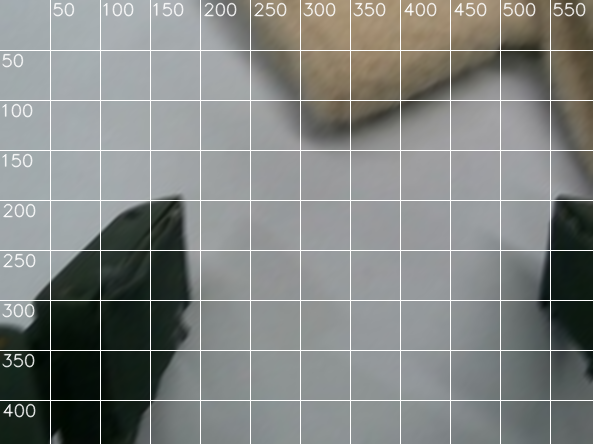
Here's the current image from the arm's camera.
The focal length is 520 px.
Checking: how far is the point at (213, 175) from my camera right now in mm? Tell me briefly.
122 mm from the camera.

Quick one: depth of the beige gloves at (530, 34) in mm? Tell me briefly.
126 mm from the camera.

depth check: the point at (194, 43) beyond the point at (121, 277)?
Yes.

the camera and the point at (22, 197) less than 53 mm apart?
No.

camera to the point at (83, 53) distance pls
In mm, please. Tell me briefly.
It's about 142 mm away.

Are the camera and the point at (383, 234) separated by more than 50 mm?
Yes.

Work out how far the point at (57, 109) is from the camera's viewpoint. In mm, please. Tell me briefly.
Somewhere near 133 mm.

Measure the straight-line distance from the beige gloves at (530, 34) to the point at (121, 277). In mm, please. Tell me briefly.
It's about 115 mm.

